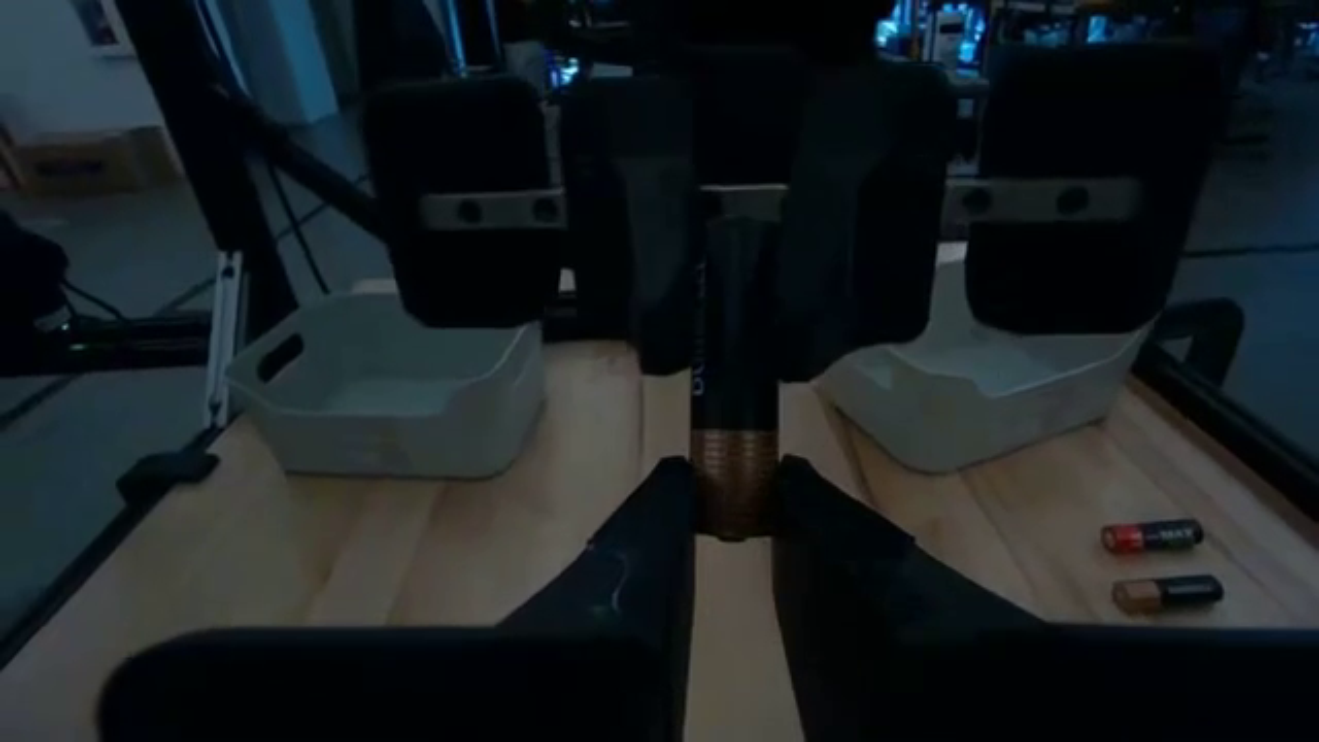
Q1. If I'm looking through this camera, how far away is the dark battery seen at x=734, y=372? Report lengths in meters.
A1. 0.10 m

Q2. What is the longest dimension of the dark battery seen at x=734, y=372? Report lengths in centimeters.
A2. 5 cm

